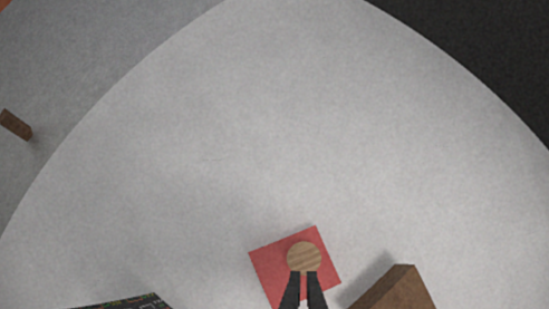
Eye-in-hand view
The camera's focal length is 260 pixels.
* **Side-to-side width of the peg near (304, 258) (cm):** 2.8 cm
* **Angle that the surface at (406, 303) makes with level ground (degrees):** 27°
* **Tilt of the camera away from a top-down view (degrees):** 22°
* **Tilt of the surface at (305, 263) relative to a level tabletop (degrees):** 0°
